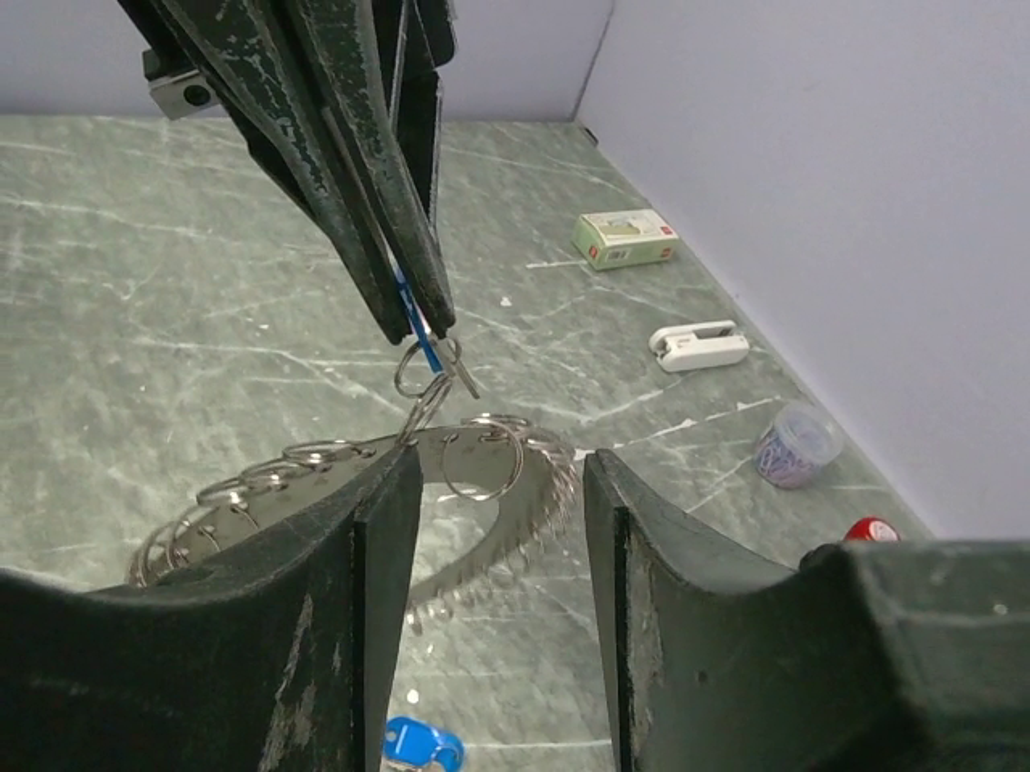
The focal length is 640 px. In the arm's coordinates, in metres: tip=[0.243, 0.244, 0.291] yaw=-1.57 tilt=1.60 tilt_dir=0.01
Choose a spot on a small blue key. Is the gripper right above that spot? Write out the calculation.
Small blue key: pixel (412, 743)
Going straight down, the gripper lands at: (381, 730)
Offset right in the picture ≈ 0.017 m
Offset up in the picture ≈ -0.007 m
Picture right, in the arm's axes = (cos(yaw), sin(yaw)) = (cos(-1.57), sin(-1.57)) = (0.001, -1.000)
Picture up, in the arm's axes = (-sin(yaw), cos(yaw)) = (1.000, 0.001)
Move = offset right * picture right + offset up * picture up = 0.017 * (0.001, -1.000) + (-0.007) * (1.000, 0.001) = (-0.007, -0.017) m
New position = tip + move = (0.243, 0.244) + (-0.007, -0.017) = (0.236, 0.227) m
Length of the move = sqrt((-0.007)^2 + (-0.017)^2) = 0.018 m
Lined up (within 0.02 m)? 0.018 < 0.02, so yes
